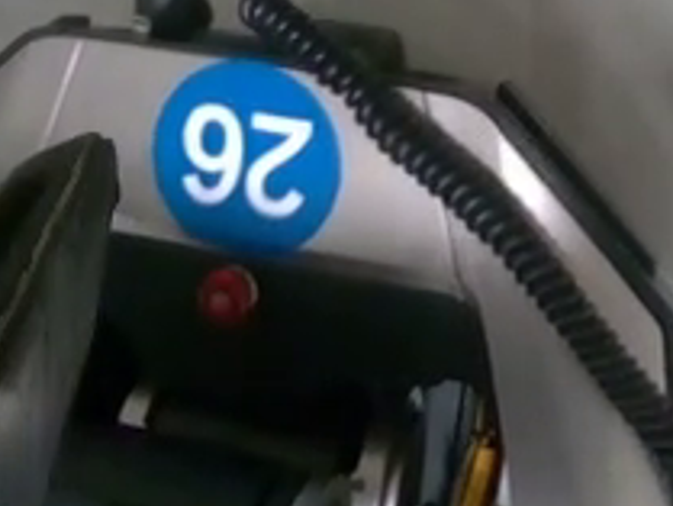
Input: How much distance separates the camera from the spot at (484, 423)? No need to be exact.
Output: 52cm.
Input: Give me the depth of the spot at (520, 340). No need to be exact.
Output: 49cm.
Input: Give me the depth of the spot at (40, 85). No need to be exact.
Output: 55cm.
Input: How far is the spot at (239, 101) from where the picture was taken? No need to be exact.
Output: 51cm.
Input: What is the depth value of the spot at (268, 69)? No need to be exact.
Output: 50cm.
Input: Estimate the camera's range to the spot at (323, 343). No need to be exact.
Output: 53cm.
